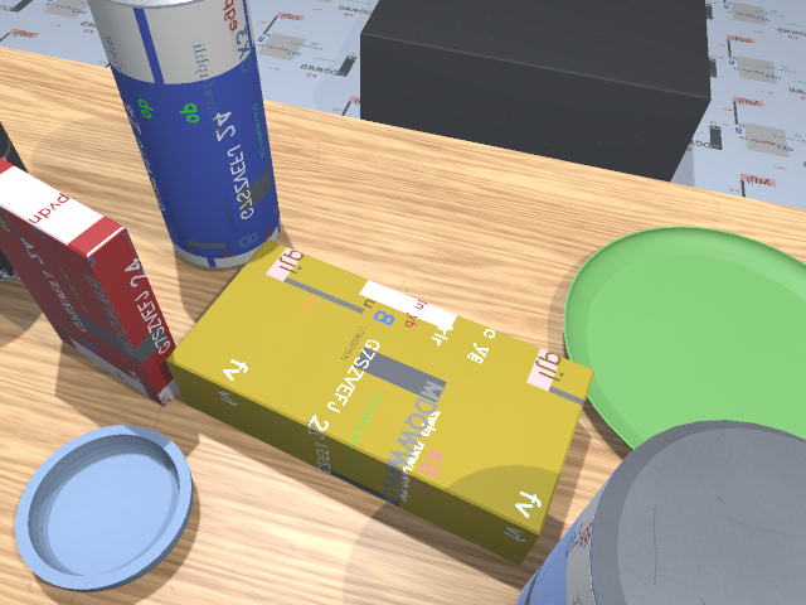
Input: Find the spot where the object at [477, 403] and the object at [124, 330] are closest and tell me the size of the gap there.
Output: About 0.5 cm.
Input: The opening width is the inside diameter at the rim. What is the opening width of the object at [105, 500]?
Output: About 5.0 cm.
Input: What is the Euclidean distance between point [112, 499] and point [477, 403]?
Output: About 13.7 cm.
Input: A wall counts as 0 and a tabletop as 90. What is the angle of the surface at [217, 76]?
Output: About 0 deg.
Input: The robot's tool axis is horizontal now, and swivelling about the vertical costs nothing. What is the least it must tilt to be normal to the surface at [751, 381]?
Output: About 90 deg.
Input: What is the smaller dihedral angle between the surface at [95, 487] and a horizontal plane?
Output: About 0 deg.
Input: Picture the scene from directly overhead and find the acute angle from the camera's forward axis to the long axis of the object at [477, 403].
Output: About 68 deg.
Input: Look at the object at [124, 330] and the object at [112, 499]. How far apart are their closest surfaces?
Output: About 1.5 cm.
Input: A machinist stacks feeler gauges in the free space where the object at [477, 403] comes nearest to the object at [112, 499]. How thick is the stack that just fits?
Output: About 1.8 cm.
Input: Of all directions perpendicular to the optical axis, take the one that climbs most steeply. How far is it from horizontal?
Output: About 38 deg.
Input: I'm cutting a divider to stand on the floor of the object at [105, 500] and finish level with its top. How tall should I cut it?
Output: About 1.0 cm.
